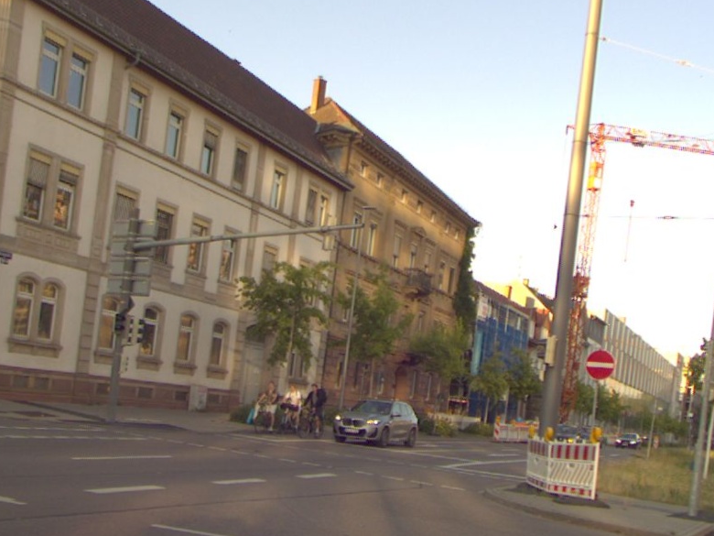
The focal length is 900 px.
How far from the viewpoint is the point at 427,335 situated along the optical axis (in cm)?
6190

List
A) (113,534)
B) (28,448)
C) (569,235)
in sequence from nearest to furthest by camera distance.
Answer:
(113,534)
(28,448)
(569,235)

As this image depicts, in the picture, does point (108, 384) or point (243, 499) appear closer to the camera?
point (243, 499)

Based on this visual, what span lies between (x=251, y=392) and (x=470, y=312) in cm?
2809

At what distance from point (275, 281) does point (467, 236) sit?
33.9 meters

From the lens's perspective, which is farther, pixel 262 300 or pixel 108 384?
pixel 262 300

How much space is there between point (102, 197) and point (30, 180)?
10.4ft

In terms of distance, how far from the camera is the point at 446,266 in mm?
65149

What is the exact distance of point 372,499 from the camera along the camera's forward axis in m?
14.0

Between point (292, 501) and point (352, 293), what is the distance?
3145 cm

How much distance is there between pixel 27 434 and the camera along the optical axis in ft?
62.2

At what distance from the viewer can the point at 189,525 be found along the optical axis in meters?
9.18

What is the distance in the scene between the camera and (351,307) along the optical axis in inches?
1760

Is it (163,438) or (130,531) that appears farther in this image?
(163,438)

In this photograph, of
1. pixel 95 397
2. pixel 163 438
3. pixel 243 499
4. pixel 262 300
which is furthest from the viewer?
pixel 262 300

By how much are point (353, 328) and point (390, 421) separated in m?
14.0

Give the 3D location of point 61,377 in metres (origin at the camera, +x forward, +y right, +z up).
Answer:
(30.03, -10.01, -3.54)

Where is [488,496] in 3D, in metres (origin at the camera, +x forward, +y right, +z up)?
(16.23, 2.40, -4.00)

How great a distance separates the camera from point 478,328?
222 feet

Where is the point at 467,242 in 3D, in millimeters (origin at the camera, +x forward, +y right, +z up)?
(67864, 8050, 1671)

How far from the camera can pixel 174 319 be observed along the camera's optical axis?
36.0 m

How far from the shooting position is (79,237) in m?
30.7

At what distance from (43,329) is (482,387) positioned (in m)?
38.4
